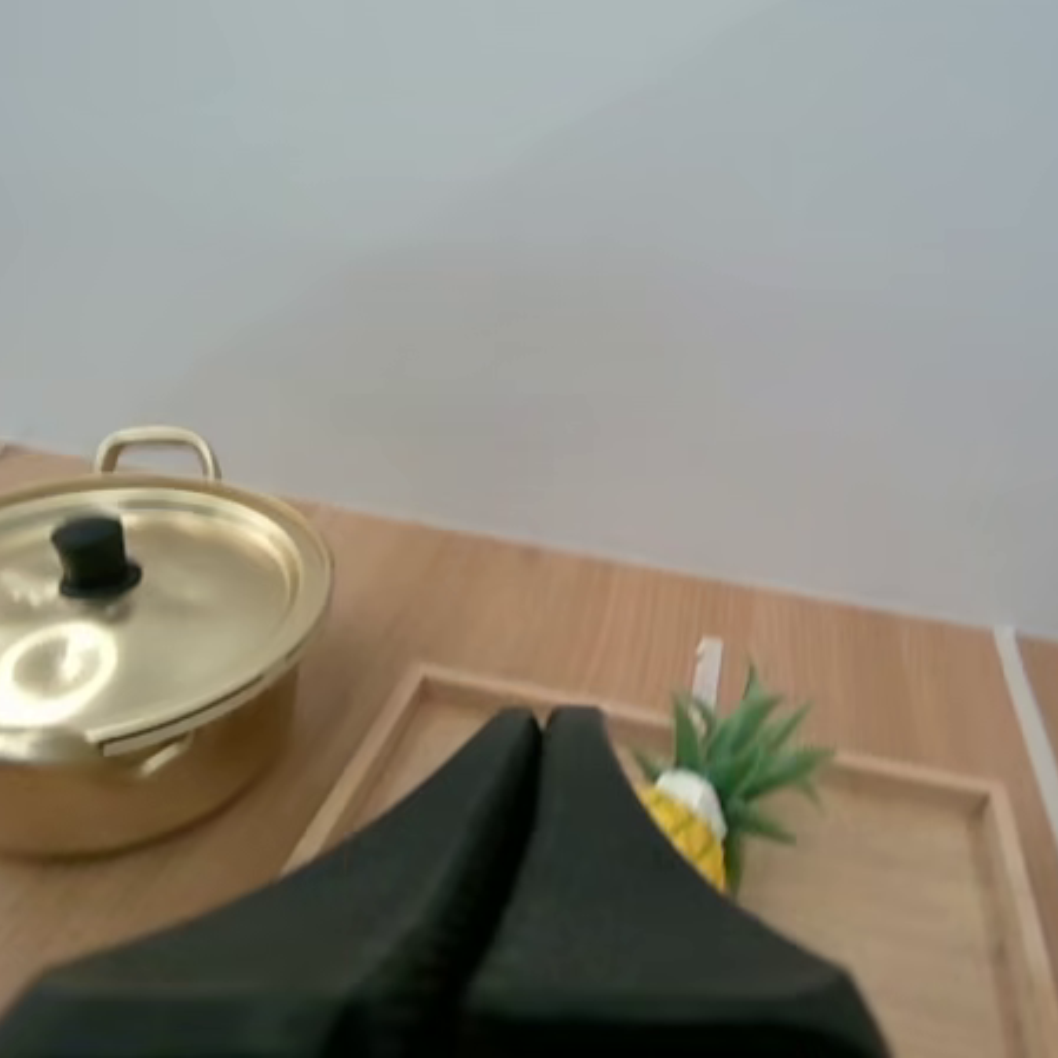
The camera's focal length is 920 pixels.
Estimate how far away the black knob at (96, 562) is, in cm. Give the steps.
True span ≈ 3.0 cm
Edge pixels: (90, 518), (102, 597)
Span in pixels = √((102 - 90)² + (597 - 518)²) = 80 px
Distance = focal length · true span / span in pixels = 920 · 3.0 / 80 = 34.5 cm
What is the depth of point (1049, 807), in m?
0.405
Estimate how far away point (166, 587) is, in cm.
34.7
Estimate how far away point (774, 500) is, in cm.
50.7
